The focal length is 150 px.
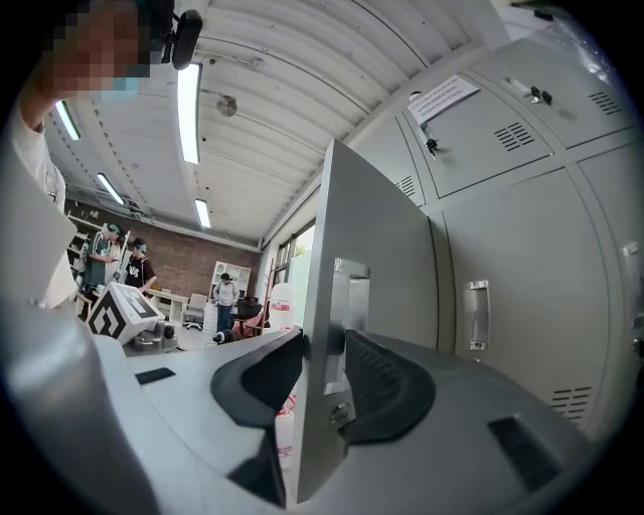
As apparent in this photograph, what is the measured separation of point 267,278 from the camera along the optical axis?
3700 millimetres

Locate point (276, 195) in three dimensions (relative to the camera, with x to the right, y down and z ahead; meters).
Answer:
(-0.849, -1.095, 2.565)

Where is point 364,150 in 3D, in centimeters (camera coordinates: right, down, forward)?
(16.8, -43.1, 53.3)

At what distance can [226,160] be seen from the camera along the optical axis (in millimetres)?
1766

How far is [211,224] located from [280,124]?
11.987 feet

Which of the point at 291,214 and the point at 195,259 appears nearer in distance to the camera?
the point at 291,214

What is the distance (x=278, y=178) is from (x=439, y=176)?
93.15 inches

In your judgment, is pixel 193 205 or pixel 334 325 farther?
pixel 193 205

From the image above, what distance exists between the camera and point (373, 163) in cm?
47.0

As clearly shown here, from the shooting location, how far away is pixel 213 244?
3.97m

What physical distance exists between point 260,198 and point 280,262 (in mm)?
1807

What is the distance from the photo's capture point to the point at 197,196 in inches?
98.81

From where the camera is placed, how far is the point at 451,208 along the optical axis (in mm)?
237

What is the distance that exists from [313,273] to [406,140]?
0.51 metres

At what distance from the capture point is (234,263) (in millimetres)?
4138

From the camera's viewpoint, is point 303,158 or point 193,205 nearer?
point 303,158

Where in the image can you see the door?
[361,251]

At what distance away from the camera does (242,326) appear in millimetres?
2267
